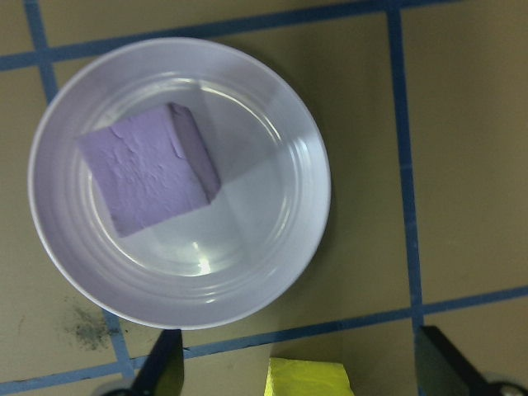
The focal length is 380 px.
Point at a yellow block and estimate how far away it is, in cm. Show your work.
Position in the image: (290, 377)
Opposite edges: (267, 377), (346, 377)
Size in pixels = 346 - 267 = 79 px
True size ≈ 6.3 cm
Distance = focal length · true size / size in pixels = 380 · 6.3 / 79 = 30.3 cm
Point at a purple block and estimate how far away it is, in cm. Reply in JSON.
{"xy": [154, 173], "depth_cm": 21.4}
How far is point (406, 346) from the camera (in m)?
0.319
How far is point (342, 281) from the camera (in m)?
0.304
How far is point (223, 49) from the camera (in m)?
0.241
